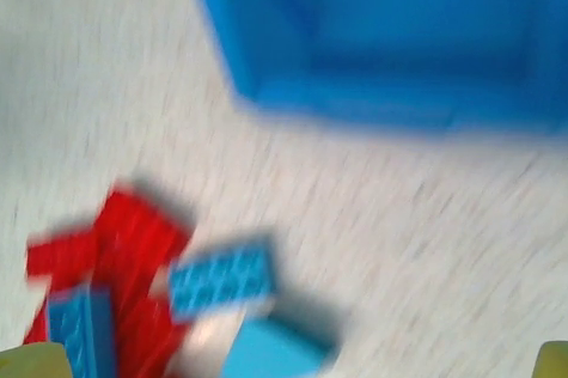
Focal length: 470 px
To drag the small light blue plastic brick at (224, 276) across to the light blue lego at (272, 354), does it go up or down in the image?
down

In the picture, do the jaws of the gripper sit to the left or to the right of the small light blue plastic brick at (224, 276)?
right

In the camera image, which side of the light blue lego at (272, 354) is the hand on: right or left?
right

